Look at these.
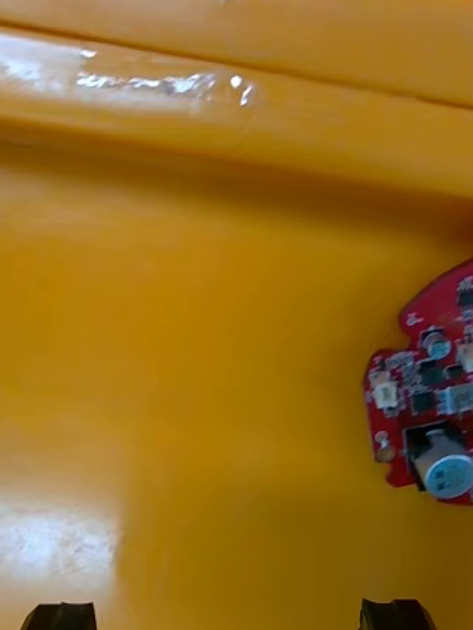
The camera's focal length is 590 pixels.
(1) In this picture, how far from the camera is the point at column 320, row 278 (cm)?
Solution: 17.7cm
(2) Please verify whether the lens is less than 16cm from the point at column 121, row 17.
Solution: yes
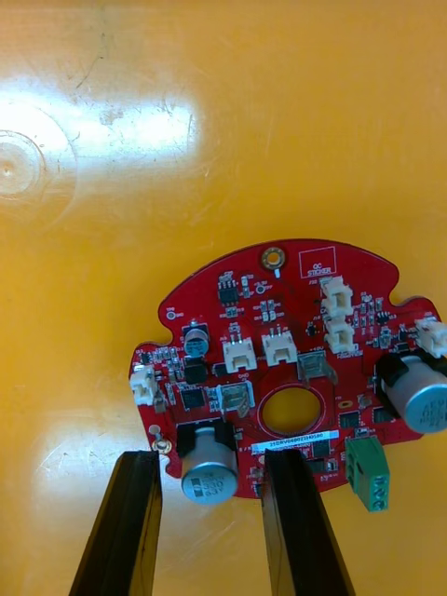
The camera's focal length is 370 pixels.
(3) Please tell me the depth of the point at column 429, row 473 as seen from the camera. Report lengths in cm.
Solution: 12.6cm
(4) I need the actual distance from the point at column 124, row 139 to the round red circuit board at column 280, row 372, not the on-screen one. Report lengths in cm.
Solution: 8.1cm
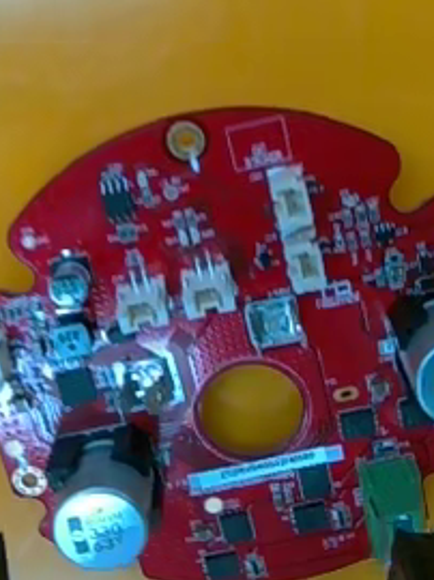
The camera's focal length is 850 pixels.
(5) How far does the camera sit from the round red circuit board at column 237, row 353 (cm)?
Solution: 14.8cm
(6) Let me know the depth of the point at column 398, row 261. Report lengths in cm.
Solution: 14.2cm
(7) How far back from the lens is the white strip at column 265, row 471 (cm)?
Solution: 15.8cm
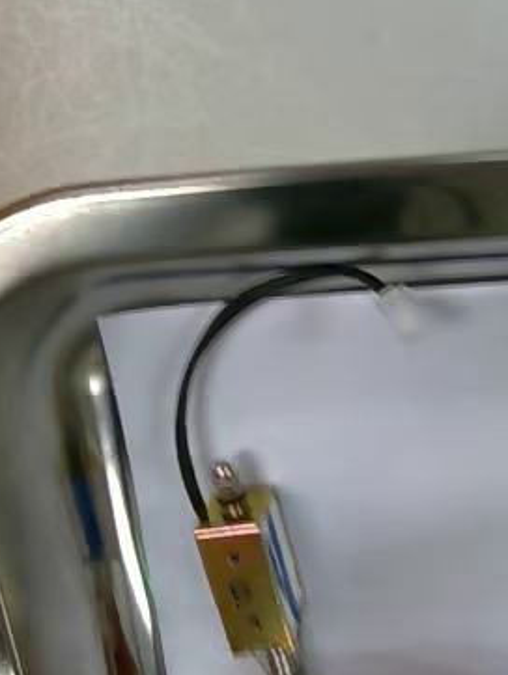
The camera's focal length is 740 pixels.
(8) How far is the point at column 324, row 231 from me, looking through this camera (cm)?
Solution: 10.8cm
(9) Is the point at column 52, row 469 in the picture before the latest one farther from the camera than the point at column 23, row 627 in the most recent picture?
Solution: yes
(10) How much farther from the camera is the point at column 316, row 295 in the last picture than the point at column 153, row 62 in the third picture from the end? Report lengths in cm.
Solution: 4.1cm
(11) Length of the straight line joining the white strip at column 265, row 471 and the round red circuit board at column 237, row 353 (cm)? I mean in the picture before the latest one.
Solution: 2.4cm
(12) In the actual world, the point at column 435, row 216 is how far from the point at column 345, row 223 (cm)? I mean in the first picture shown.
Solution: 2.5cm
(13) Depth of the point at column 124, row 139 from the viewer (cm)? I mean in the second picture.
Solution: 10.2cm
